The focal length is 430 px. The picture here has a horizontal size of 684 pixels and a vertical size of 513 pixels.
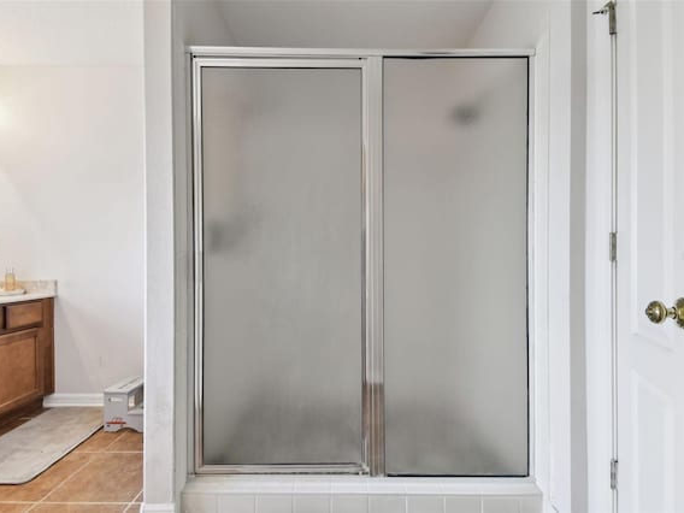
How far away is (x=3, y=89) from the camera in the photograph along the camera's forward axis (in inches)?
126

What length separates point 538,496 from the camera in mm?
1826

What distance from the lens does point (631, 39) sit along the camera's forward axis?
4.36 ft

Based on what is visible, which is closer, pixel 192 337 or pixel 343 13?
pixel 192 337

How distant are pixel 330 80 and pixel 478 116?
2.22ft

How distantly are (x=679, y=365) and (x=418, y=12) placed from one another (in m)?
2.24

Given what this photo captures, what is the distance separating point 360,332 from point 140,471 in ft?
4.75

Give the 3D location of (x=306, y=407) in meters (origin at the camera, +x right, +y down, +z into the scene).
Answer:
(-0.16, 0.68, 1.92)

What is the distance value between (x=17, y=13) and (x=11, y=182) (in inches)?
48.4

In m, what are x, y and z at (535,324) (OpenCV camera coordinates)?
(0.85, 0.30, 1.88)

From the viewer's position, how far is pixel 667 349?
1156 millimetres

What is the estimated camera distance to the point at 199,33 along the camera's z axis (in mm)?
2096

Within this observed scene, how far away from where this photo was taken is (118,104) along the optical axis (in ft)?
10.5

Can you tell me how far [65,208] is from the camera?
3.21 meters

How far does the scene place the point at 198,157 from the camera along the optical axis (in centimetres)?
188

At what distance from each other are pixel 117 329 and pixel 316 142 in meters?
2.34

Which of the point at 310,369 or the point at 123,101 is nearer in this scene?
the point at 310,369

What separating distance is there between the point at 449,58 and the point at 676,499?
1737mm

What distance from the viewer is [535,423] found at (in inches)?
74.2

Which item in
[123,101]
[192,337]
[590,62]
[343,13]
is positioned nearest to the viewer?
[590,62]

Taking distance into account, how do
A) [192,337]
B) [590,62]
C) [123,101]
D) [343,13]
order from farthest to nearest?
[123,101] → [343,13] → [192,337] → [590,62]

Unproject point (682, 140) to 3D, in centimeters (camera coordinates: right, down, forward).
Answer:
(86, -30, 109)
